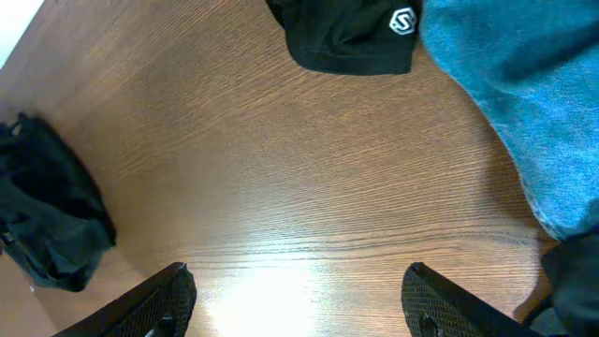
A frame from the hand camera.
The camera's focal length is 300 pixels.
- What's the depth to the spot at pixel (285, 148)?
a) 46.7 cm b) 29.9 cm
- b) 29.9 cm
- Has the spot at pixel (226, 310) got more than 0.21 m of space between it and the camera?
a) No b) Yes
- b) Yes
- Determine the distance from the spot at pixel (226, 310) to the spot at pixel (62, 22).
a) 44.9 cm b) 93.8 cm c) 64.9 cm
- a) 44.9 cm
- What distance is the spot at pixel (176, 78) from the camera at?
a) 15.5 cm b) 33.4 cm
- b) 33.4 cm
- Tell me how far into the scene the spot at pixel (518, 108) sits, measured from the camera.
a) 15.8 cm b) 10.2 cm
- a) 15.8 cm
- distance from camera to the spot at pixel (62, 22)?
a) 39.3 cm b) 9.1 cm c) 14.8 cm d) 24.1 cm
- a) 39.3 cm
